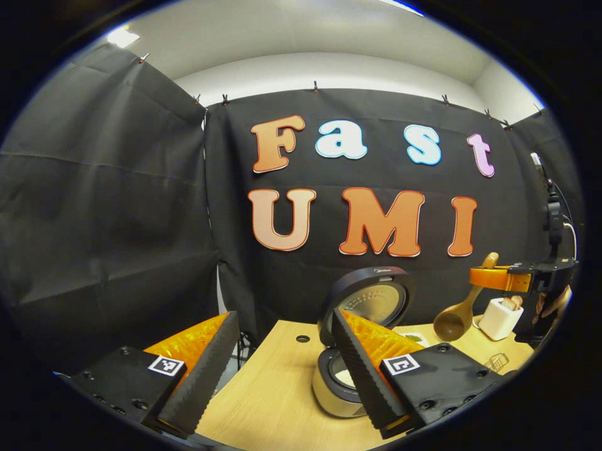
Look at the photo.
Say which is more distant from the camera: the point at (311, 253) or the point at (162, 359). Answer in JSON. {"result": "point at (311, 253)"}
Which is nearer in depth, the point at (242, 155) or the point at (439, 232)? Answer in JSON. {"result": "point at (439, 232)"}
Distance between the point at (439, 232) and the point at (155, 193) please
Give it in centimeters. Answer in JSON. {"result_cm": 121.5}
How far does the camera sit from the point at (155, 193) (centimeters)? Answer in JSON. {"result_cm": 63.7}
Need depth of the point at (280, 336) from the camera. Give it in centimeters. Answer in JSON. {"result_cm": 73.7}
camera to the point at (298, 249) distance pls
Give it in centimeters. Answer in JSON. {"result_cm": 91.3}
